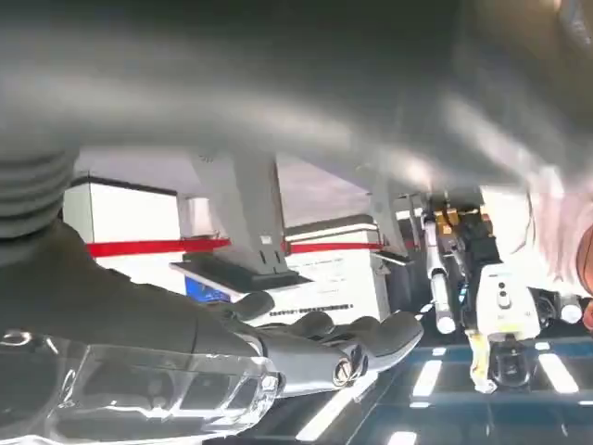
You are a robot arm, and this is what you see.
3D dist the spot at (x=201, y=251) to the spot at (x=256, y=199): 0.27 m
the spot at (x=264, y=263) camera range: 1.44 m
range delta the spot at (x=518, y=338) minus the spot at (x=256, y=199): 0.24 m
